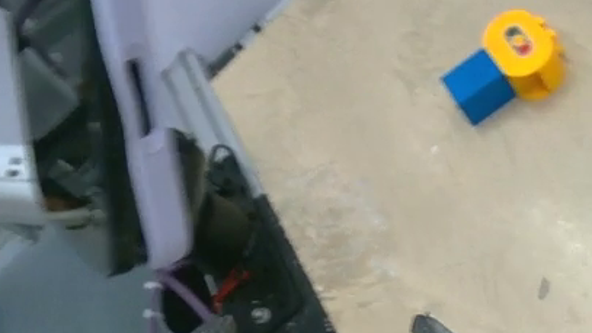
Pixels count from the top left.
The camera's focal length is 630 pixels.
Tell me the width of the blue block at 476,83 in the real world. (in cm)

Somewhere near 3.6 centimeters.

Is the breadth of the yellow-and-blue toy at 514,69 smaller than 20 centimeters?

Yes.

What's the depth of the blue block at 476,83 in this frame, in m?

Looks like 0.450 meters.

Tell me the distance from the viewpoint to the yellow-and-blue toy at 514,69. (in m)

Estimated at 0.436 meters.

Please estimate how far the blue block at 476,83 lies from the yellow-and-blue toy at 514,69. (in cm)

The distance is about 2.8 centimeters.

